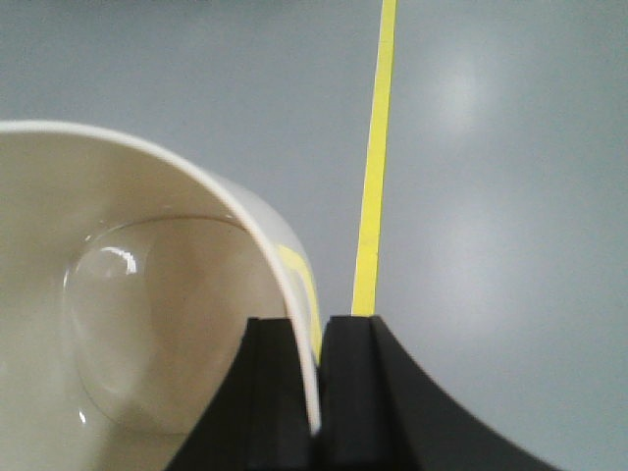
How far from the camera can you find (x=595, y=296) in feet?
3.872

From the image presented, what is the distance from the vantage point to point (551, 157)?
1457 mm

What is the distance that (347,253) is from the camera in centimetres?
129.5

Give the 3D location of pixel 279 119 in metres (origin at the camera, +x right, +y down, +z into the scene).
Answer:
(-0.120, -0.350, 1.689)

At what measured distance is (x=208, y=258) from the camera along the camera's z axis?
0.203m

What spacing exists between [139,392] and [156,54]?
205.4 cm

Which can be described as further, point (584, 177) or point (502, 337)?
point (584, 177)

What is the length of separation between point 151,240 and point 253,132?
1.507 metres

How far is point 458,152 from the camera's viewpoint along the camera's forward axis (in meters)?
1.555

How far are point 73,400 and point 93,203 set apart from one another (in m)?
0.084

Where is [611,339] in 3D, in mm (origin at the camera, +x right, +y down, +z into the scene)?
(681, 273, 1120)

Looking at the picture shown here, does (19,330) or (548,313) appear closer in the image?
(19,330)

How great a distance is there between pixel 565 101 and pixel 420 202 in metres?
0.672

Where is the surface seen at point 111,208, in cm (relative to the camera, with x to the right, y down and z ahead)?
(-7.3, -0.4, 17.6)

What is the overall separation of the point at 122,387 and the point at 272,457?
0.147 meters

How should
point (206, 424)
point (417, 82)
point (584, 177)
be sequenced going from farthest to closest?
point (417, 82), point (584, 177), point (206, 424)

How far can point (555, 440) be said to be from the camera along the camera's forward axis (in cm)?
101.8

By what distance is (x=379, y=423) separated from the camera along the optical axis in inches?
3.42

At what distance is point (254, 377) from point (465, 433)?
40 mm

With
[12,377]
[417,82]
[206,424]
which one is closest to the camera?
[206,424]

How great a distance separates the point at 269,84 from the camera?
1836mm

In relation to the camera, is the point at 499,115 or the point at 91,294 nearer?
the point at 91,294

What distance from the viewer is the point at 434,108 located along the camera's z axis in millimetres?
1705
